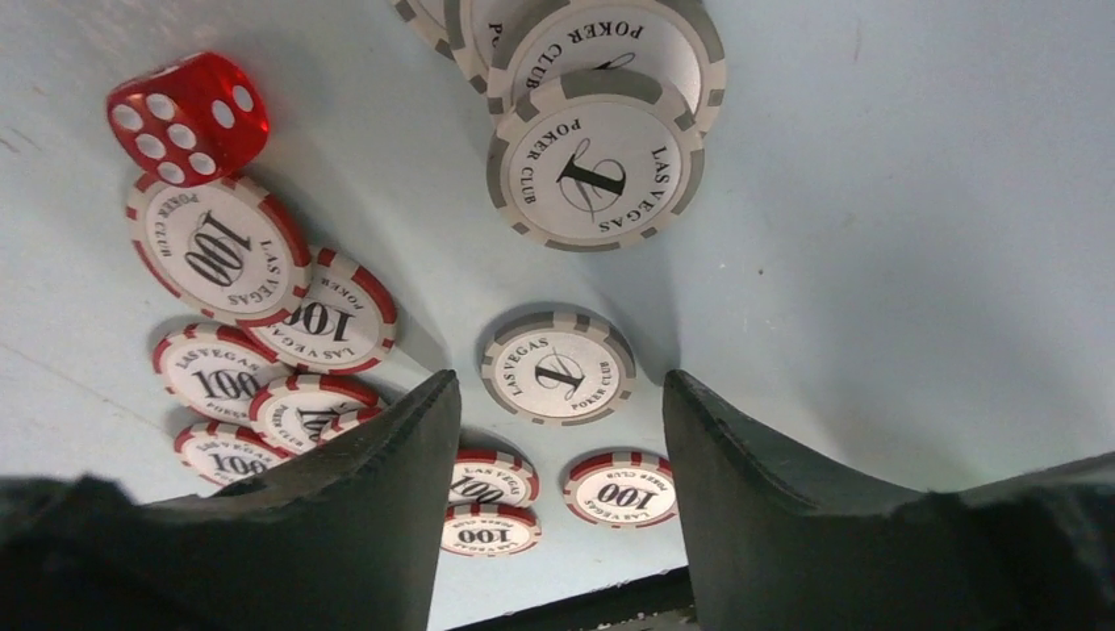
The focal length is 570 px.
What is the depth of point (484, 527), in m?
0.191
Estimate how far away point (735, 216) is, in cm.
11.7
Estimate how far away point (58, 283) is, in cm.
13.7
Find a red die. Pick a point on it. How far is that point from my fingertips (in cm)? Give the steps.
Where the fingertips would meet: at (559, 384), depth: about 14.9 cm
Red die: at (187, 115), depth: about 9.1 cm
Forward = object depth - fingertip depth = 9.1 - 14.9 = -5.8 cm
Right of the fingertips: about -6.0 cm
Down from the fingertips: about -5.0 cm
Total distance = sqrt(forward^2 + right^2 + down^2) = sqrt((-5.8)^2 + (-6.0)^2 + (-5.0)^2) = 9.7 cm
